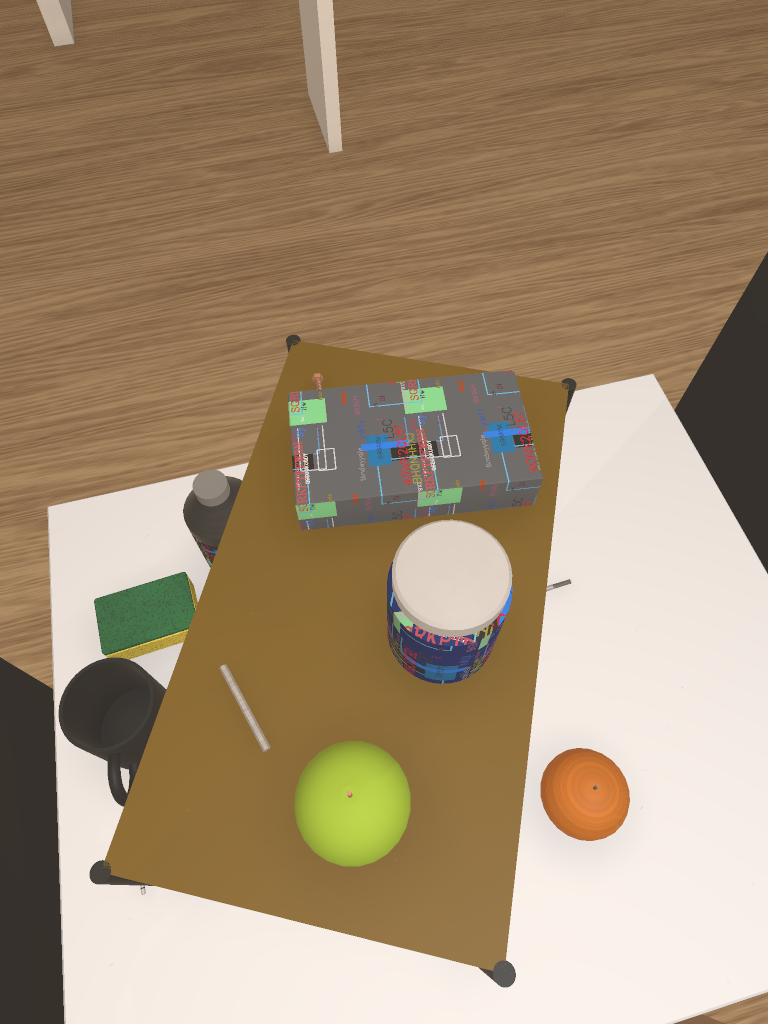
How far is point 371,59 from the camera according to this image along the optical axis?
2.536 m

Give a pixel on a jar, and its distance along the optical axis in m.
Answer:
(447, 600), 0.370 m

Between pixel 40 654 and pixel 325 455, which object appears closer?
pixel 325 455

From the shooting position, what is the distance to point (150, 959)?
0.553 m

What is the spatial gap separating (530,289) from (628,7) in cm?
159.1

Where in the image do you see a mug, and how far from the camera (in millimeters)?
[112,715], 641 millimeters

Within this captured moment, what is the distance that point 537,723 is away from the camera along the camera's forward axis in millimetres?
638

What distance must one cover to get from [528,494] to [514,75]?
253.6cm

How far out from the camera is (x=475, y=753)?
1.418 ft

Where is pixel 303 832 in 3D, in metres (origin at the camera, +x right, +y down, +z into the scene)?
(-0.043, 0.172, 0.373)

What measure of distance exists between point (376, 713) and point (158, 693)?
228 millimetres

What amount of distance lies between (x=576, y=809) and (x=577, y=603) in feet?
0.685

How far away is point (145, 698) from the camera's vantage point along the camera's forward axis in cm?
64.8

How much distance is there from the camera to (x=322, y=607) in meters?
0.479

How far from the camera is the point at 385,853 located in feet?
1.227

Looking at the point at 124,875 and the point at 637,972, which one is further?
the point at 637,972

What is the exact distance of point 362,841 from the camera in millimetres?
361

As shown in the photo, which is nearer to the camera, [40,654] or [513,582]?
[513,582]

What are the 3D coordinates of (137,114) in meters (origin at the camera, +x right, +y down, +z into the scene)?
(-0.845, -1.363, 2.388)
